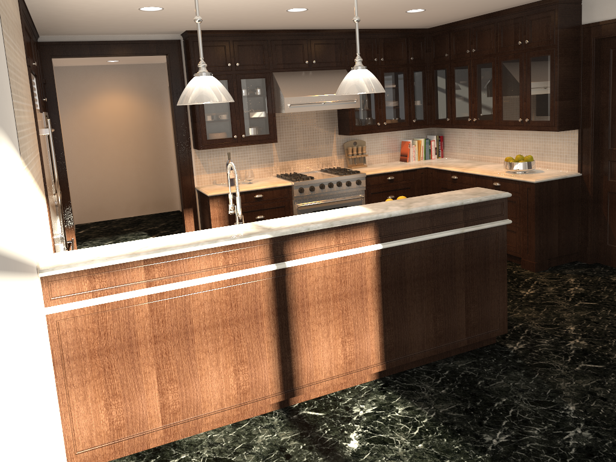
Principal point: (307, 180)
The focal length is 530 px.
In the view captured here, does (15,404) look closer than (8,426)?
No

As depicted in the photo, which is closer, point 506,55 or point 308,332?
point 308,332

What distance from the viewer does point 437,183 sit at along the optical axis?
642 cm

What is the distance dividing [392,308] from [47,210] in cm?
234

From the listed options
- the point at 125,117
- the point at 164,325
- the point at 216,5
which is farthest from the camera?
the point at 125,117

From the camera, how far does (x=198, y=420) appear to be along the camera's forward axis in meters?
2.86

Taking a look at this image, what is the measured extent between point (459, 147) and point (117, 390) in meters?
5.34

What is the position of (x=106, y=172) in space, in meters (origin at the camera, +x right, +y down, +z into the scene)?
(-3.40, -0.14, 8.97)

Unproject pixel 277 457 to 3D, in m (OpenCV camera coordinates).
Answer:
(-0.16, 1.41, 2.71)

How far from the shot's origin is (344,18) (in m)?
5.44

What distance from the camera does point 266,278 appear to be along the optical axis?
2.92 metres

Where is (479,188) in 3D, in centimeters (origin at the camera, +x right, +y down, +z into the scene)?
(122, 6, 377)

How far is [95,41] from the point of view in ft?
17.9

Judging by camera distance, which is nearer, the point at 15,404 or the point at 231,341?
the point at 15,404

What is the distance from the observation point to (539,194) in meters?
5.09

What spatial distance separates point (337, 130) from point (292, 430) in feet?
14.1

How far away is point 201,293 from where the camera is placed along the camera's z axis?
280cm

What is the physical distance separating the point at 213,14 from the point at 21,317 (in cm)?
353

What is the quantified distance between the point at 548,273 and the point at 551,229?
16.9 inches

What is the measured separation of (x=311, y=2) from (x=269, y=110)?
5.90 ft

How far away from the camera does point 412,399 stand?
3151 mm

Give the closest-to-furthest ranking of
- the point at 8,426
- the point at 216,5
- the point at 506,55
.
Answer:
the point at 8,426 < the point at 216,5 < the point at 506,55

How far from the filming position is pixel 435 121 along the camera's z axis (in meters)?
6.81
